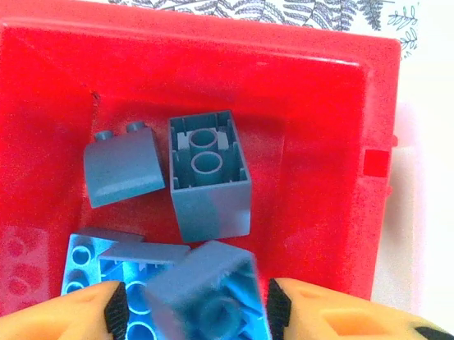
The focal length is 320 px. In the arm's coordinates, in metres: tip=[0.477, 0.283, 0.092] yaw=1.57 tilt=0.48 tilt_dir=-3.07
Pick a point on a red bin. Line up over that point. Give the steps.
Red bin: at (323, 140)
Going straight down, the gripper lands at: (200, 253)
Error right in the image ≈ 0.044 m
Error up in the image ≈ 0.046 m
Image right, in the arm's axes = (cos(yaw), sin(yaw)) = (cos(1.57), sin(1.57)) = (0.001, 1.000)
Image up, in the arm's axes = (-sin(yaw), cos(yaw)) = (-1.000, 0.001)
Move = error right × image right + error up × image up = 0.044 × (0.001, 1.000) + 0.046 × (-1.000, 0.001) = (-0.046, 0.044) m
Target = tip + move = (0.477, 0.283) + (-0.046, 0.044) = (0.431, 0.327) m
Distance to move = √((-0.046)² + 0.044²) = 0.064 m
Lined up before the move (within 0.02 m)? 0.064 ≥ 0.02, so no
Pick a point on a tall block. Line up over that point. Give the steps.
Tall block: at (208, 172)
Going straight down, the gripper lands at: (200, 253)
Error right in the image ≈ 0.004 m
Error up in the image ≈ 0.036 m
Image right, in the arm's axes = (cos(yaw), sin(yaw)) = (cos(1.57), sin(1.57)) = (0.001, 1.000)
Image up, in the arm's axes = (-sin(yaw), cos(yaw)) = (-1.000, 0.001)
Move = error right × image right + error up × image up = 0.004 × (0.001, 1.000) + 0.036 × (-1.000, 0.001) = (-0.036, 0.004) m
Target = tip + move = (0.477, 0.283) + (-0.036, 0.004) = (0.441, 0.287) m
Distance to move = √((-0.036)² + 0.004²) = 0.036 m
Lined up before the move (within 0.02 m)? 0.036 ≥ 0.02, so no
